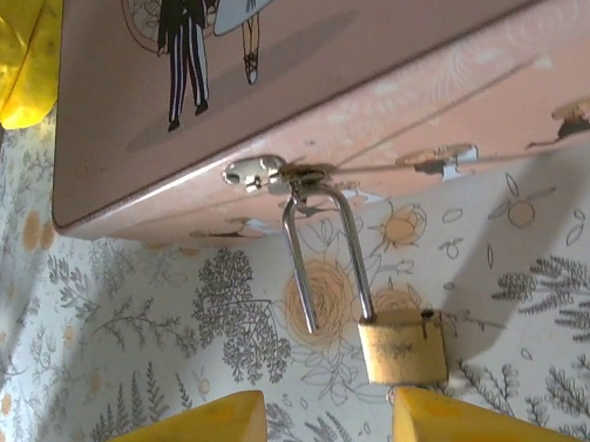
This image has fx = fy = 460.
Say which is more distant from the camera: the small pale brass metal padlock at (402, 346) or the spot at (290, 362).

Probably the spot at (290, 362).

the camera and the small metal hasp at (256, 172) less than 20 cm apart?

yes

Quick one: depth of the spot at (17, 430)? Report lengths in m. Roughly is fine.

I'd estimate 0.41 m.

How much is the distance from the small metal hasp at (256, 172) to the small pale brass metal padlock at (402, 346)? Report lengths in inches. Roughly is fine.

It's about 3 in.

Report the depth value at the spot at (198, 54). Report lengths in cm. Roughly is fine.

The camera is 15 cm from the spot at (198, 54).

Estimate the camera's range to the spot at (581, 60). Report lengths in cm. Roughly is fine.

Maybe 10 cm.

